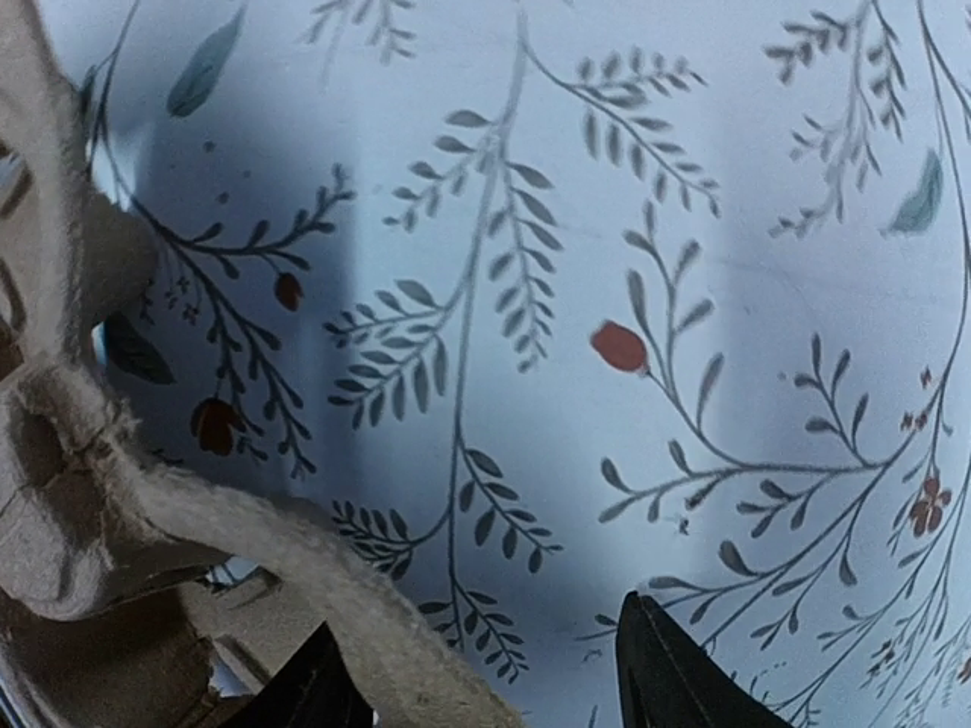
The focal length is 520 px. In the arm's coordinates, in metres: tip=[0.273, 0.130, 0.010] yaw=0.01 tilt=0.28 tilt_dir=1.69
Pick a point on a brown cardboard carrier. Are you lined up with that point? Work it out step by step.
Brown cardboard carrier: pixel (113, 633)
Spot straight below the gripper: (495, 610)
Error right in the image ≈ -0.087 m
Error up in the image ≈ -0.006 m
Image right, in the arm's axes = (cos(yaw), sin(yaw)) = (cos(0.01), sin(0.01)) = (1.000, 0.010)
Image up, in the arm's axes = (-sin(yaw), cos(yaw)) = (-0.010, 1.000)
Move = error right · image right + error up · image up = -0.087 · (1.000, 0.010) + (-0.006) · (-0.010, 1.000) = (-0.087, -0.007) m
New position = tip + move = (0.273, 0.130) + (-0.087, -0.007) = (0.186, 0.123) m
Length of the move = √((-0.087)² + (-0.007)²) = 0.087 m
Lined up (within 0.02 m)? 0.087 ≥ 0.02, so no
